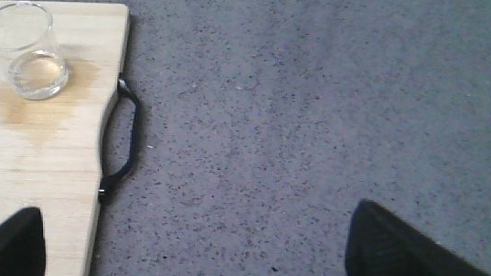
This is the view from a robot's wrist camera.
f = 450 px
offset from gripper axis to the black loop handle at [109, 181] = left 64 mm, down 85 mm
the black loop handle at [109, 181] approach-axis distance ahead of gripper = 183 mm
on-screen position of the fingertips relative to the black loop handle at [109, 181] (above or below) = below
